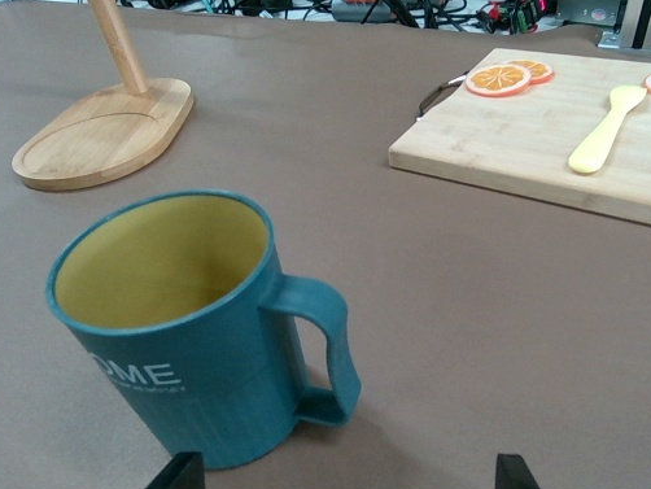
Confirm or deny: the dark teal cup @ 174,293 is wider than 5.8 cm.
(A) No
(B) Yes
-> B
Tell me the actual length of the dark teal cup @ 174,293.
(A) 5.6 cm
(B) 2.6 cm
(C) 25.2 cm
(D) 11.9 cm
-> D
